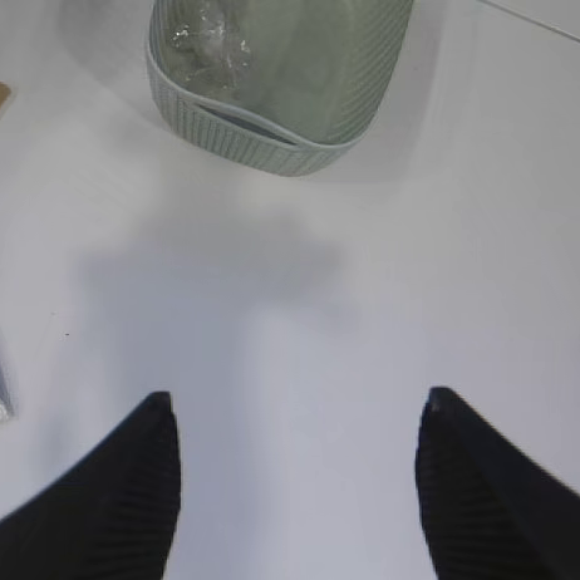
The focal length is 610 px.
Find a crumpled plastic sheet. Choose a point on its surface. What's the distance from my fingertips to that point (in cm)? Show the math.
Where the fingertips would meet: pixel (296, 407), depth ~ 12.1 cm
Crumpled plastic sheet: pixel (206, 38), depth ~ 42.5 cm
Forward = object depth - fingertip depth = 42.5 - 12.1 = 30.4 cm
Right of the fingertips ~ -6.5 cm
Down from the fingertips ~ -19.0 cm
Distance = sqrt(forward**2 + right**2 + down**2) = sqrt(30.4**2 + (-6.5)**2 + (-19.0)**2) = 36.4 cm
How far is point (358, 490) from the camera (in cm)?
42.7
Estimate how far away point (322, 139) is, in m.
0.471
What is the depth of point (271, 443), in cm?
41.8
